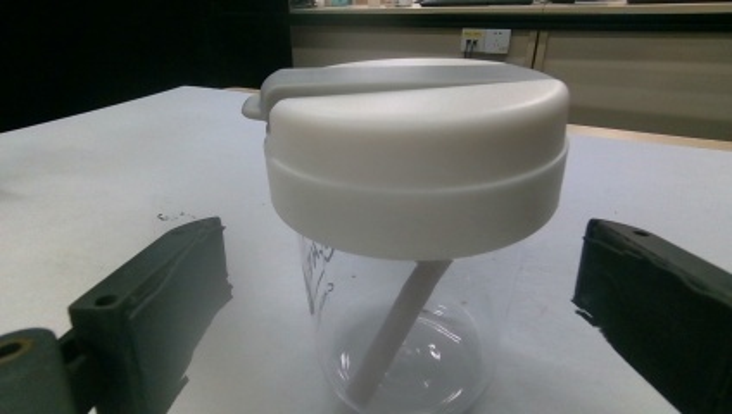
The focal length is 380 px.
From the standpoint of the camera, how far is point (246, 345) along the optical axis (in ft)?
0.547

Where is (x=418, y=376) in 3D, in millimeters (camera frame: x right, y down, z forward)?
(21, 68, 150)

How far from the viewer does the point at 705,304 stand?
0.063 m

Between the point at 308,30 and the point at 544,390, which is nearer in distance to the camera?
the point at 544,390

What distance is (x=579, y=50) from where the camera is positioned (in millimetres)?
1278

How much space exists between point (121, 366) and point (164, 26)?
1157mm

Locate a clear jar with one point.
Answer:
(406, 285)

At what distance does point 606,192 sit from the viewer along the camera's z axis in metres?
0.276

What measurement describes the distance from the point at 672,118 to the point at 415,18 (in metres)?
0.954

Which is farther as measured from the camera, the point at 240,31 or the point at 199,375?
the point at 240,31

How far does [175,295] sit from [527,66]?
1541 millimetres

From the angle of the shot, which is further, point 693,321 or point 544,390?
point 544,390

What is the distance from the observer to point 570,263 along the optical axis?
20.7 centimetres

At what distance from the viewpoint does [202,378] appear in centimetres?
15.3

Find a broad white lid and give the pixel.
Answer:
[418, 147]

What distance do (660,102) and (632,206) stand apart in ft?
4.308

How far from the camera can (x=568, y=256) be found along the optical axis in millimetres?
212

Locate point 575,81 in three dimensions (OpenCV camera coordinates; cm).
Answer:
(74.9, -44.4, 132.8)

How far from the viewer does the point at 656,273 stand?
7.0cm
